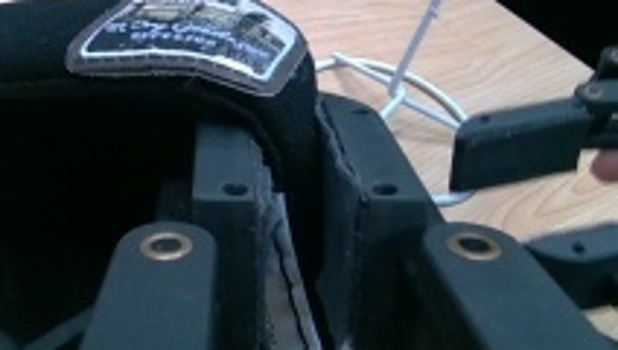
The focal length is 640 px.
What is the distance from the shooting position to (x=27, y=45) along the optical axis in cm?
9.1

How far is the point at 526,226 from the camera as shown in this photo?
16.00 inches

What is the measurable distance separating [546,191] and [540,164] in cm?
25.9

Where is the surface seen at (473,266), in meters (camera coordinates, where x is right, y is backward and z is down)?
(0.016, -0.067, 0.009)

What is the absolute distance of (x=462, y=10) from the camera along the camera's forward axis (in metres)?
0.597

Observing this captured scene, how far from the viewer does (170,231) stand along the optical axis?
0.232ft

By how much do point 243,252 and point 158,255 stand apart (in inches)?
0.52

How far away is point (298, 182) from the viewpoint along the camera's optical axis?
0.314 ft

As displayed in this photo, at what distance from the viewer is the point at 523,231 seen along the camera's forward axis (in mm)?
401

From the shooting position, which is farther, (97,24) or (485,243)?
(97,24)

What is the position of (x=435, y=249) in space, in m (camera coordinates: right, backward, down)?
(0.013, -0.070, 0.008)

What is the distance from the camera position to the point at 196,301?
0.200 feet

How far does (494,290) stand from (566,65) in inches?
22.32

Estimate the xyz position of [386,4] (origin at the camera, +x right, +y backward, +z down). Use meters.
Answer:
(0.066, -0.559, -0.150)

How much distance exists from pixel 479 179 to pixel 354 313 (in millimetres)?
114

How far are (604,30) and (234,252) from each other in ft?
3.718

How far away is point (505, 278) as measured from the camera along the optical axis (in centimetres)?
6.6

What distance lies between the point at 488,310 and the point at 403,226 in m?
0.020

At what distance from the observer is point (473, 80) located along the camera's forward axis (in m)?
0.513
